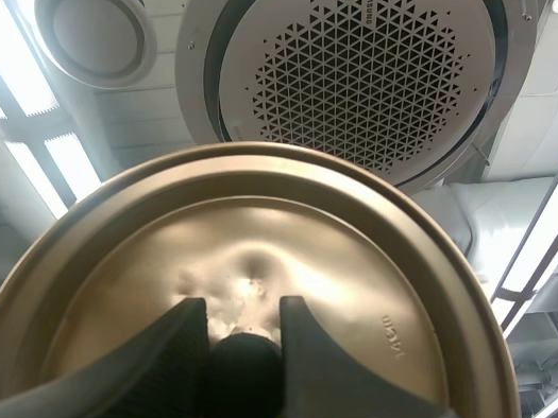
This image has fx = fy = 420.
The z-distance from the camera to the spot at <178, 84> is 110.0 cm.
The z-distance from the camera to the spot at <322, 86> is 106.5 cm.
The z-distance from the camera to the spot at <3, 202> is 211.9 cm.
